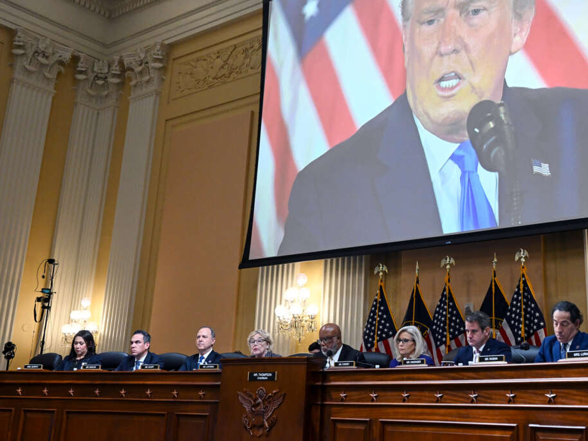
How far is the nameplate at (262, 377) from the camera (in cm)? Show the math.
Endpoints: (248, 376), (276, 376)
Actual size ≈ 17.4 cm
Size in the image = 276 - 248 = 28 px
Focal length ≈ 730 px
Distance from the camera = focal length × actual size / size in the image = 730 × 17.4 / 28 = 453.6 cm
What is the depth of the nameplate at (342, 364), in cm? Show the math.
Endpoints: (333, 364), (355, 364)
Actual size ≈ 14.2 cm
Size in the image = 355 - 333 = 22 px
Distance from the camera = focal length × actual size / size in the image = 730 × 14.2 / 22 = 471.2 cm
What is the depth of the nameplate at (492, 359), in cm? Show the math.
Endpoints: (477, 359), (505, 358)
Actual size ≈ 15.1 cm
Size in the image = √((505 - 477)² + (359 - 358)²) = 28 px
Distance from the camera = focal length × actual size / size in the image = 730 × 15.1 / 28 = 393.7 cm
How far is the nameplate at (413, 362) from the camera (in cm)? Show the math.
Endpoints: (401, 362), (426, 362)
Actual size ≈ 14.9 cm
Size in the image = 426 - 401 = 25 px
Distance from the camera = focal length × actual size / size in the image = 730 × 14.9 / 25 = 435.1 cm
